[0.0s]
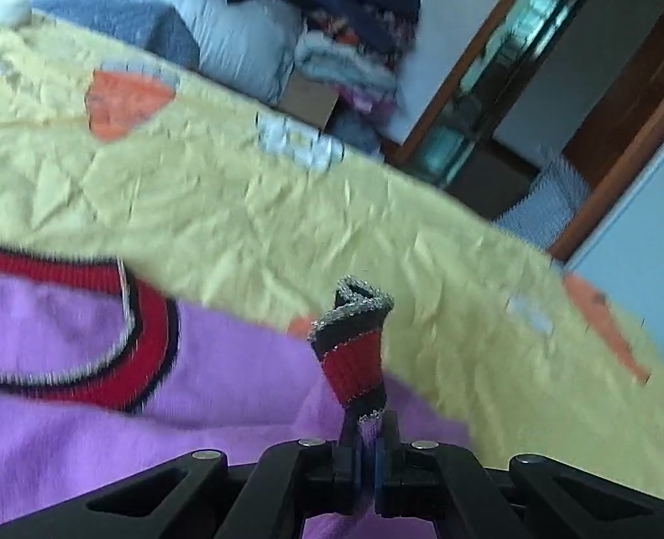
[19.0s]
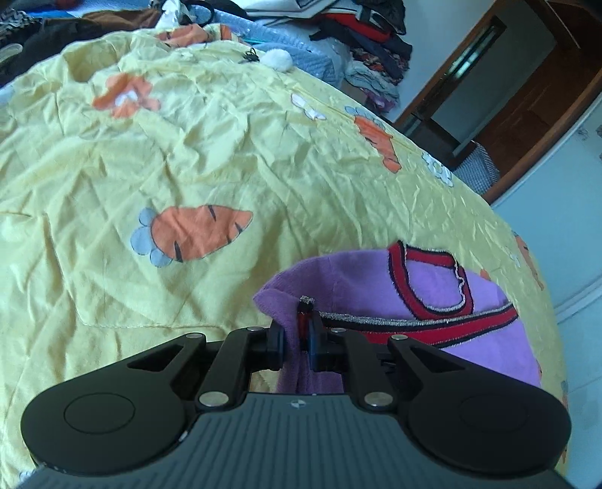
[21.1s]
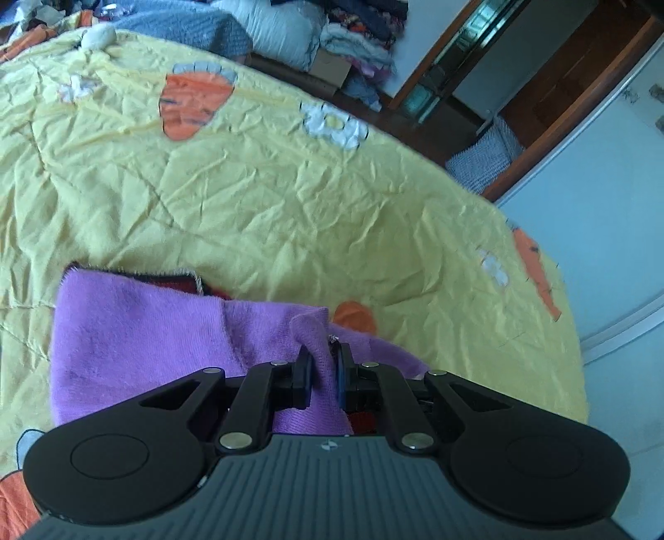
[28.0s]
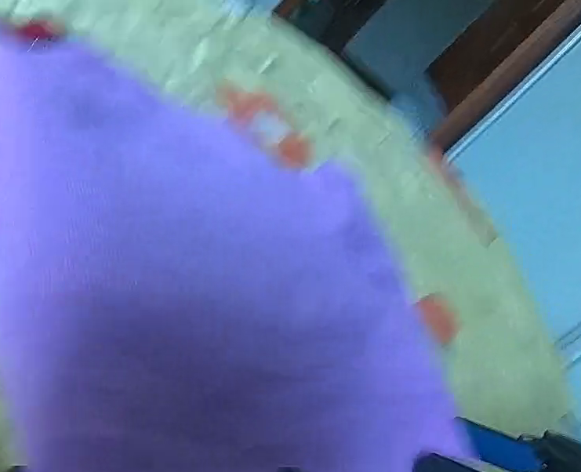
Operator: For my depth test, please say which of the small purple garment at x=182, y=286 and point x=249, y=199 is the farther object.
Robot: I think point x=249, y=199.
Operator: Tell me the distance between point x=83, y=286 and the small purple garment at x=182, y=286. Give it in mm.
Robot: Around 41 millimeters.
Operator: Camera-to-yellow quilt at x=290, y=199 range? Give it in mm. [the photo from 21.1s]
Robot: I'd estimate 266 millimeters.
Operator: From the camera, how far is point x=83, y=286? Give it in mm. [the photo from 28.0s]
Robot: Roughly 175 millimeters from the viewpoint.
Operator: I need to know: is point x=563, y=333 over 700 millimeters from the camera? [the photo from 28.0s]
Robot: yes
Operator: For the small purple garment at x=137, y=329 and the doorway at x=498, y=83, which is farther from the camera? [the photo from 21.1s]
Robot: It would be the doorway.
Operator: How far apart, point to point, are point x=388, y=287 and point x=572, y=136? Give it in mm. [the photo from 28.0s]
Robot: Estimated: 1178 millimeters.
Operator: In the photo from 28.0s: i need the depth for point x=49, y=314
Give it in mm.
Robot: 161 millimeters from the camera.
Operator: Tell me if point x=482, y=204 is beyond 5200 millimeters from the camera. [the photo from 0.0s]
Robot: no
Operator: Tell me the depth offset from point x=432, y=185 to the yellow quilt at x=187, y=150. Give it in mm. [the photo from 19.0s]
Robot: Approximately -231 millimeters.
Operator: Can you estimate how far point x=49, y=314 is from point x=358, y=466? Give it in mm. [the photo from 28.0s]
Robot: It's about 138 millimeters.
